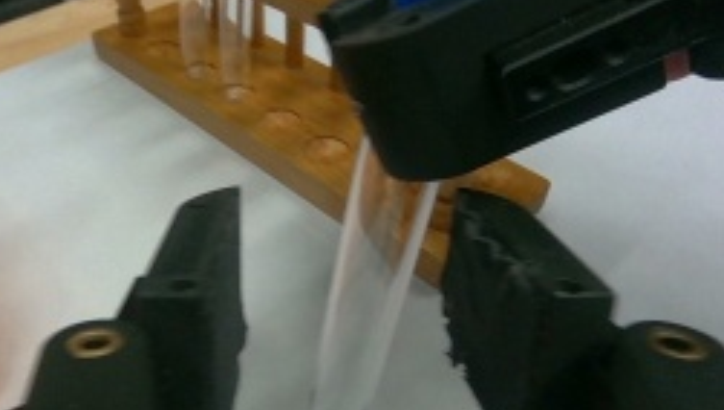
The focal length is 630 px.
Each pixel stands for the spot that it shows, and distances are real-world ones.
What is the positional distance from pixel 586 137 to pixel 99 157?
22.8 centimetres

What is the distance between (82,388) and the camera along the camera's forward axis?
2.39 inches

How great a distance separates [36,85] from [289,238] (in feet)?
0.577

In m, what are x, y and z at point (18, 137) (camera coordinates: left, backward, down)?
(0.163, -0.281, -0.032)

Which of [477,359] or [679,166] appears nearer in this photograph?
[477,359]

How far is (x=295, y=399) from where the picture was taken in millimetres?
193

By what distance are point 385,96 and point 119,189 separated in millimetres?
203

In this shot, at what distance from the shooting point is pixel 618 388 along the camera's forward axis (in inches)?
2.79

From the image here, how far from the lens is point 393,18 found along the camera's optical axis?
9.0cm

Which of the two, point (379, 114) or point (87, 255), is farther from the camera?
point (87, 255)

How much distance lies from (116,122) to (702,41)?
0.265 meters

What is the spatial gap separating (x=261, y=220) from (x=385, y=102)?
0.171 m

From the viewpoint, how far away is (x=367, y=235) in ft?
0.367

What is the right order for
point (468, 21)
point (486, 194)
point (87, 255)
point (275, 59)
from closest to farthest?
1. point (468, 21)
2. point (486, 194)
3. point (87, 255)
4. point (275, 59)

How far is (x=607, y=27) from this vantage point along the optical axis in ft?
0.277

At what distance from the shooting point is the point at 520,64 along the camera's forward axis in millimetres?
85

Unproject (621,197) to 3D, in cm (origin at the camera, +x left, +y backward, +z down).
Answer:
(-10.8, -27.9, -0.3)

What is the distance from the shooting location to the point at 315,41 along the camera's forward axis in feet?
1.191

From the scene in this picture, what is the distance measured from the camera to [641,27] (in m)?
0.084

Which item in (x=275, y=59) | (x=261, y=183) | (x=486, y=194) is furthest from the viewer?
(x=275, y=59)

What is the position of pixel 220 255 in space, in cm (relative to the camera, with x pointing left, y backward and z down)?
(2.0, -8.6, 0.7)

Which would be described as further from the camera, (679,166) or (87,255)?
(679,166)
